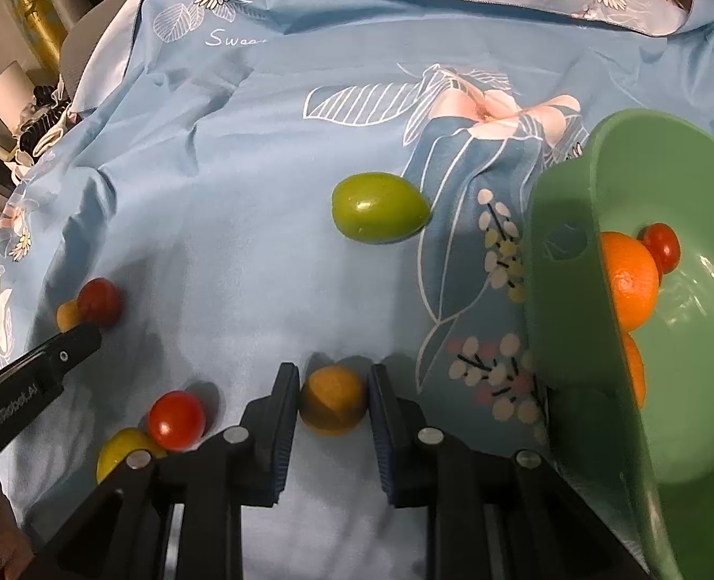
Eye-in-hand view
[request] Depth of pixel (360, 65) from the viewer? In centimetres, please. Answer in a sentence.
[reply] Relative to the camera, pixel (360, 65) sits at a depth of 24.6 centimetres.
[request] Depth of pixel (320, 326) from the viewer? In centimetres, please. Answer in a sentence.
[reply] Relative to the camera, pixel (320, 326) sits at a depth of 14.6 centimetres.
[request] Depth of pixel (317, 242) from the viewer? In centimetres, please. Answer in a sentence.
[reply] Relative to the camera, pixel (317, 242) sits at a depth of 16.7 centimetres.
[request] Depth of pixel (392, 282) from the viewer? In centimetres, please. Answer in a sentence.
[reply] Relative to the camera, pixel (392, 282) sits at a depth of 15.1 centimetres.
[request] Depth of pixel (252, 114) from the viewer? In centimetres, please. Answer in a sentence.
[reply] Relative to the camera, pixel (252, 114) sits at a depth of 18.8 centimetres.
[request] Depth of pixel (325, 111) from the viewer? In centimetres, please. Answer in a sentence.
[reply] Relative to the camera, pixel (325, 111) sits at a depth of 18.4 centimetres.
